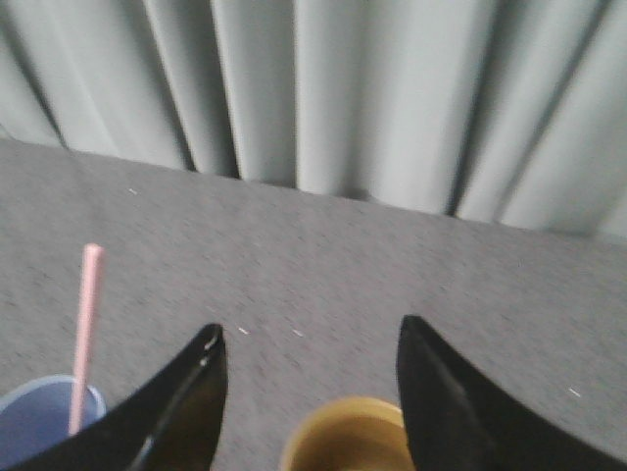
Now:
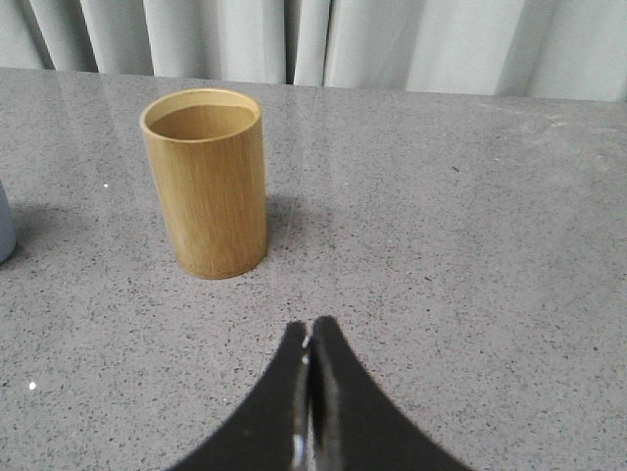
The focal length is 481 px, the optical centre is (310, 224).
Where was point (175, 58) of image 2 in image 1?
[324, 175]
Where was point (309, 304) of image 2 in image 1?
out of view
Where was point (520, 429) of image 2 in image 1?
out of view
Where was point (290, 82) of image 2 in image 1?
[456, 211]
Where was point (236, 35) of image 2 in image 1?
[398, 161]
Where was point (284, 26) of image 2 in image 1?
[460, 156]
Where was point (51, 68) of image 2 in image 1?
[193, 169]
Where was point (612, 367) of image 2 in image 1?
out of view
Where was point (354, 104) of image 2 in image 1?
[542, 267]
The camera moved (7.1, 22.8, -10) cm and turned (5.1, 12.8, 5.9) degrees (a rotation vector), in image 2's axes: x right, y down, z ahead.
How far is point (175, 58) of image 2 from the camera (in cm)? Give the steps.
Same point in image 1: (324, 175)
Lens distortion: small
Without the rotation = (324, 175) rotated by (-5.1, -12.8, -5.9) degrees = (213, 222)
Parallax in y = 222 - 58 = 164 px
Pixels from centre = 222 - 224 = -2 px
Depth = (focal length * move down - pixels from centre * move ahead) / parallax = (481 * 22.8 - (-2) * (-10)) / 164 = (10966.8 - 20) / 164 = 10946.8 / 164 = 66.7 cm
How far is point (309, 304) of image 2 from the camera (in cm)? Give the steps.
Same point in image 1: out of view, so can't triangulate
Depth ~ 37.2 cm
